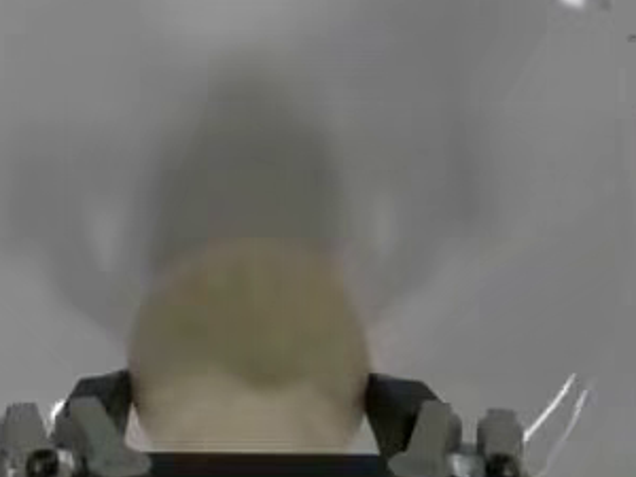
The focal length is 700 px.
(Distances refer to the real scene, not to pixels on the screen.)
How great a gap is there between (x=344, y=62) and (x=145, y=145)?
8.0 centimetres

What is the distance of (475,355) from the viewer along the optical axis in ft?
0.904

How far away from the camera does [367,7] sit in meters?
0.261

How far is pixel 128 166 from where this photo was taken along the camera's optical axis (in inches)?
9.67

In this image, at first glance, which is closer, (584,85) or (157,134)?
(157,134)

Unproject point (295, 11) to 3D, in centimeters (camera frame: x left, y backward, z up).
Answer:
(0.9, -25.6, 8.4)

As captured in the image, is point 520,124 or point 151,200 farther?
point 520,124

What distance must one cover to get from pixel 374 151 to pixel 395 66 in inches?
1.29

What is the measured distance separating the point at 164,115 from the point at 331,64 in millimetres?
65

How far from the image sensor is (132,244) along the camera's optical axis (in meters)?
0.247

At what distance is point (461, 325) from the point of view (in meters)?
0.274

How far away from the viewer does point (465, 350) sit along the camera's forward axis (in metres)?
0.275

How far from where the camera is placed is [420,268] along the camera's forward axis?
27.0 centimetres

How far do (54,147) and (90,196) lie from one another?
0.022m

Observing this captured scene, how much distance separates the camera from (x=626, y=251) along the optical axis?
289 mm

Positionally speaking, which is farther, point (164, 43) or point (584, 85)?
point (584, 85)

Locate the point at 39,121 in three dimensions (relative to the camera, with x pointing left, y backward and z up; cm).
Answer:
(10.1, -23.8, 4.2)

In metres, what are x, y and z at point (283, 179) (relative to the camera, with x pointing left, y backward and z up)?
(0.014, -0.258, 0.022)

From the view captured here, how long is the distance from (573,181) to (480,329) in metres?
0.067

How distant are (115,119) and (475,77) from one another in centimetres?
13.6

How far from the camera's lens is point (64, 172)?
241 mm
